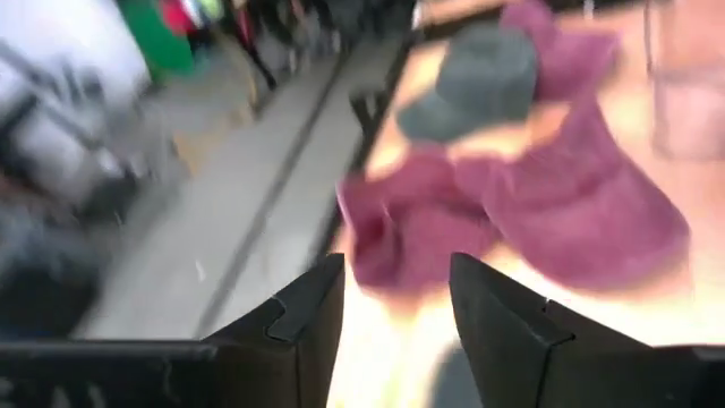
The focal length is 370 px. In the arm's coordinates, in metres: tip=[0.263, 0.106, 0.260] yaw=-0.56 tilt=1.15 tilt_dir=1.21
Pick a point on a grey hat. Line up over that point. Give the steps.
Grey hat: pixel (479, 96)
Going straight down, the gripper lands: below the picture
Gap right in the picture: about 0.065 m
Gap up in the picture: about 0.386 m
Picture right, in the arm's axes = (cos(yaw), sin(yaw)) = (cos(-0.56), sin(-0.56)) = (0.847, -0.531)
Picture up, in the arm's axes = (-sin(yaw), cos(yaw)) = (0.531, 0.847)
Move = gap right * picture right + gap up * picture up = 0.065 * (0.847, -0.531) + 0.386 * (0.531, 0.847) = (0.260, 0.292) m
New position = tip + move = (0.263, 0.106) + (0.260, 0.292) = (0.523, 0.398) m
Length of the move = sqrt(0.260^2 + 0.292^2) = 0.391 m
Already lined up (within 0.02 m)? 0.391 >= 0.02, so no
